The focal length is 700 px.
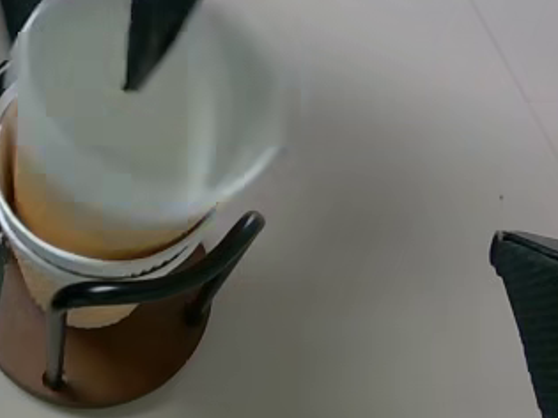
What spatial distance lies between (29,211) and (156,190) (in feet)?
0.15

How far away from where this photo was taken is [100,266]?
0.19 metres

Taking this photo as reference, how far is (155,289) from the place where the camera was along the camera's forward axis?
0.576ft

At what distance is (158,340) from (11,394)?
0.06 meters

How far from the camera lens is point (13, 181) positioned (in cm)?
19.5

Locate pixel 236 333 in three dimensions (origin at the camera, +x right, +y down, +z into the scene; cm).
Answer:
(-1.9, 5.4, 30.6)

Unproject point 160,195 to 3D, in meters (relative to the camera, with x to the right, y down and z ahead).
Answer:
(-0.029, -0.003, 0.168)

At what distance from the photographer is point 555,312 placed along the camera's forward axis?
9.4cm

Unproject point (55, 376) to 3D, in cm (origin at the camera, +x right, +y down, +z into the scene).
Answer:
(-8.3, 6.2, 25.4)

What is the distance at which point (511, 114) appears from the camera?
1.363ft

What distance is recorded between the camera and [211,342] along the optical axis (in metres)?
0.30

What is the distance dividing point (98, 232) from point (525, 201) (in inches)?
10.90

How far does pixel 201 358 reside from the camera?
29.7 cm

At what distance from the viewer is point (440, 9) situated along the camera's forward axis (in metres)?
0.43

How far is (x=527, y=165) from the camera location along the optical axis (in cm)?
40.3
